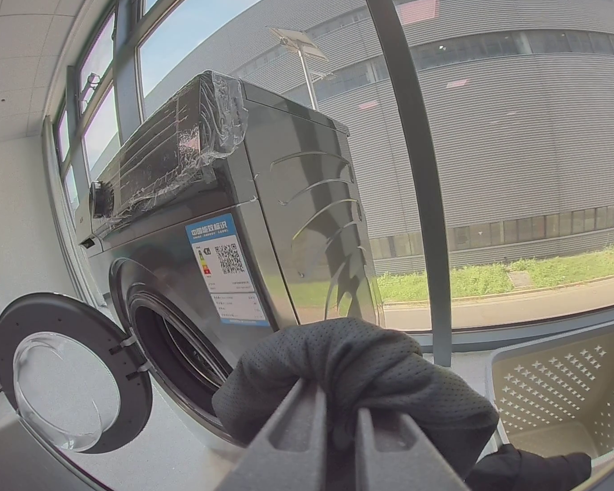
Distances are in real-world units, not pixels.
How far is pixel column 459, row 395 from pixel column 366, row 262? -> 44.3 cm.
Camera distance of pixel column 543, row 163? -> 45.6 cm.
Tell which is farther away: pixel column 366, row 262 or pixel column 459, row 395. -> Pixel column 366, row 262.
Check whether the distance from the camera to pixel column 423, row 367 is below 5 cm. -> No.
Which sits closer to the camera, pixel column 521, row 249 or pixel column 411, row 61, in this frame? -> Pixel column 411, row 61.
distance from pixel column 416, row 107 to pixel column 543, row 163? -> 43.8 cm.
